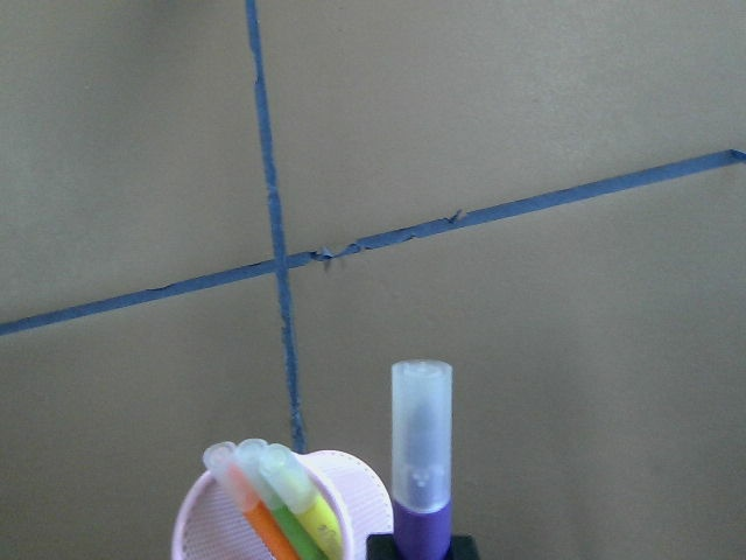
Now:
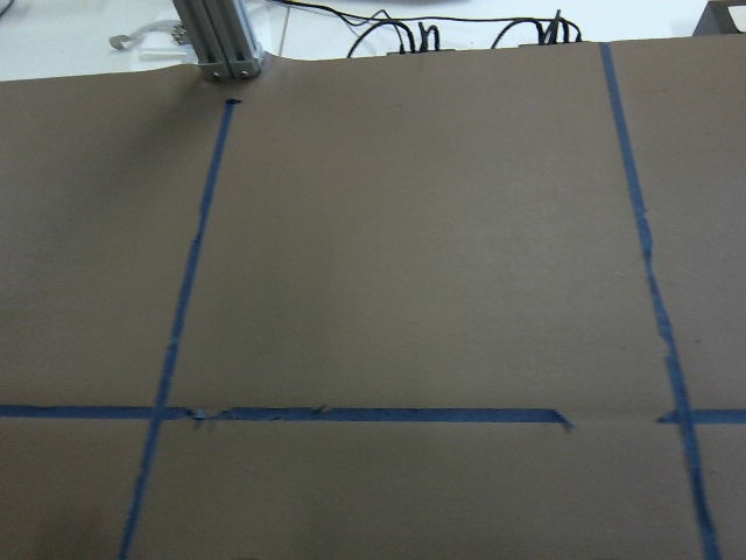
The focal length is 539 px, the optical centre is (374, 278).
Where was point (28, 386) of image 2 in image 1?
[139, 273]
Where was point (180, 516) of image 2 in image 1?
[338, 355]
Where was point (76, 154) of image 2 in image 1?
[98, 28]
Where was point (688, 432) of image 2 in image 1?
out of view
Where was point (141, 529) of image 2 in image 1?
[303, 376]
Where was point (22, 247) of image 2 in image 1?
[80, 140]
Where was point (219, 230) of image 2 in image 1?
[282, 61]
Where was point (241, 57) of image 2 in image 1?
out of view
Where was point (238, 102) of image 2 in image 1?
out of view
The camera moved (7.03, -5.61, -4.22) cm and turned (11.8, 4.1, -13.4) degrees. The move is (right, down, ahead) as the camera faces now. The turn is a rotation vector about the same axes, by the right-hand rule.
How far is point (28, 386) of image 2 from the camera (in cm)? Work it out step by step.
Same point in image 1: (139, 273)
Lens distortion: small
With the camera's turn undone = (139, 273) rotated by (-11.8, -4.1, 13.4) degrees = (84, 324)
Disparity in y = 324 − 386 = -62 px
Pixels from centre = 324 − 278 = 46 px
Depth = (focal length × move down − pixels from centre × move ahead) ÷ disparity = (539 × (-5.61) − 46 × (-4.22)) ÷ (-62) = (-3023.79 − (-194.12)) ÷ (-62) = -2829.67 ÷ (-62) = 45.6 cm
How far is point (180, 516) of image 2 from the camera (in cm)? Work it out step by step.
Same point in image 1: (338, 355)
Lens distortion: small
With the camera's turn undone = (338, 355) rotated by (-11.8, -4.1, 13.4) degrees = (265, 458)
Disparity in x = 265 − 180 = 85 px
Pixels from centre = 265 − 374 = -109 px
Depth = (focal length × move right − pixels from centre × move ahead) ÷ disparity = (539 × 7.03 − (-109) × (-4.22)) ÷ 85 = (3789.17 − 459.98) ÷ 85 = 3329.19 ÷ 85 = 39.2 cm
